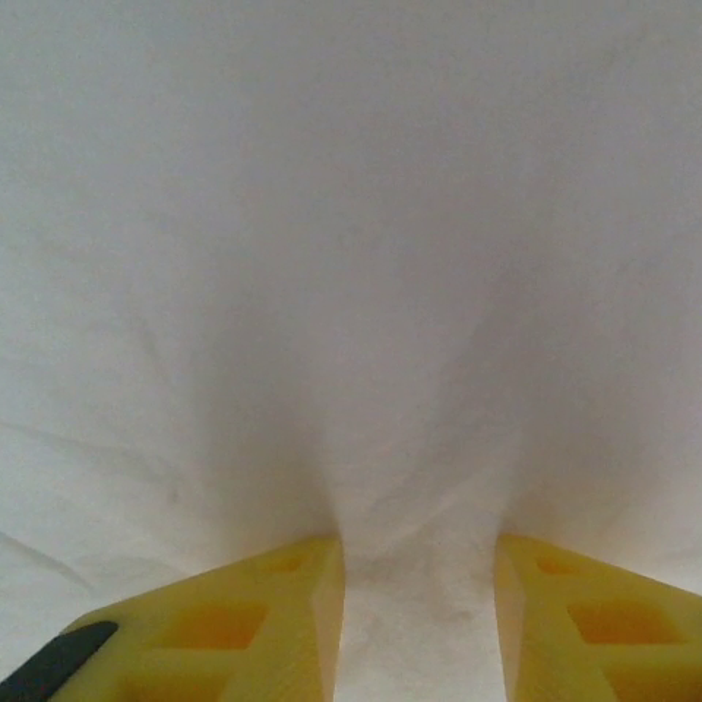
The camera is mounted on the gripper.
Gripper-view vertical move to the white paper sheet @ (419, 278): Up
